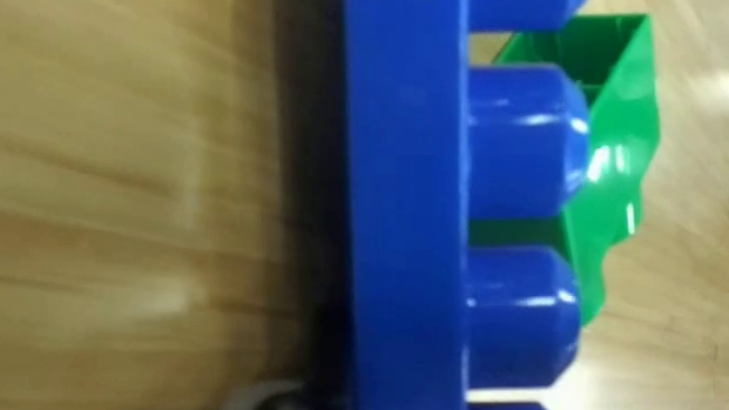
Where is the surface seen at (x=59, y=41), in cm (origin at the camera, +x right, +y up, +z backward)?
(-3.6, 1.9, -10.4)

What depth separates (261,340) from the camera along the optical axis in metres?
0.143

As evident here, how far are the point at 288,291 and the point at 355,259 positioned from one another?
0.025 metres

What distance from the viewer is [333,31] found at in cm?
14.9

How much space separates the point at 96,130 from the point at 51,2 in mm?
16

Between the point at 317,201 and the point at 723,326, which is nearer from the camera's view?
the point at 317,201

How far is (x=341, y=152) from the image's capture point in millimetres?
155

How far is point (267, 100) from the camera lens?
0.448 feet

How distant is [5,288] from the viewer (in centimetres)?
10.2

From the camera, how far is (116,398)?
0.119 meters

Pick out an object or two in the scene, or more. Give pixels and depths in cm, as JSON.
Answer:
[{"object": "long brick", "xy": [409, 146], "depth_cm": 12.2}]

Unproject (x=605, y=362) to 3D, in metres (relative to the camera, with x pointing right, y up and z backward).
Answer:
(0.087, -0.057, -0.306)

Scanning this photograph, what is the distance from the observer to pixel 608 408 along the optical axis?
32.1cm

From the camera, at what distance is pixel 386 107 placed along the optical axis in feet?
0.394

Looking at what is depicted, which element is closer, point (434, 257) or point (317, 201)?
point (434, 257)

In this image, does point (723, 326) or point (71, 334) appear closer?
point (71, 334)

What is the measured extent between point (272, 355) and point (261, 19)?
0.055 metres

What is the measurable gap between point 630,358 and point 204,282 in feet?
0.814
